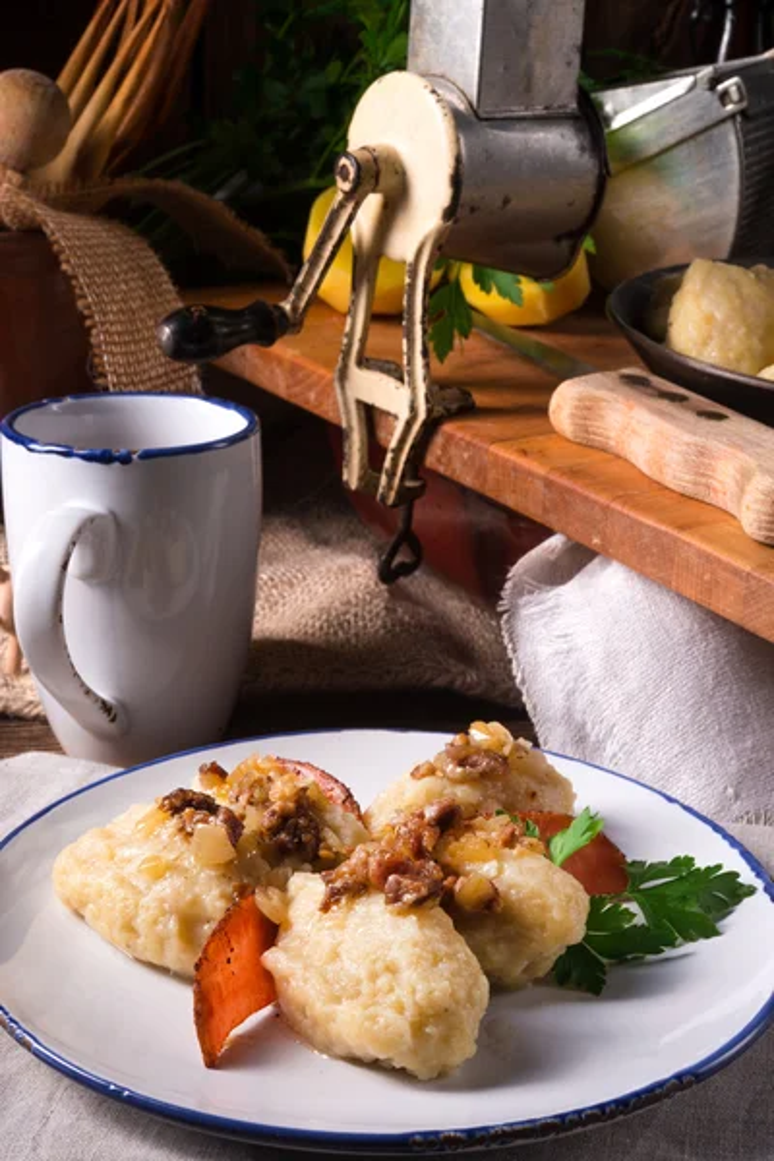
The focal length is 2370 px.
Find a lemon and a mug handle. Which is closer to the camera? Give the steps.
Lemon: pixel (533, 297), depth ~ 110.1 cm
Mug handle: pixel (51, 612), depth ~ 83.4 cm
Comparison: 83.4 < 110.1
Closer: mug handle
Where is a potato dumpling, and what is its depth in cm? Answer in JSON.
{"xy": [206, 856], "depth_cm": 65.9}
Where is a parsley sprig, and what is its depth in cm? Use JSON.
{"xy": [651, 918], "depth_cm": 67.0}
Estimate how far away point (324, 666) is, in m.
0.98
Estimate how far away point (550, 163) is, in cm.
93.1
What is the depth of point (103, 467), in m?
0.84
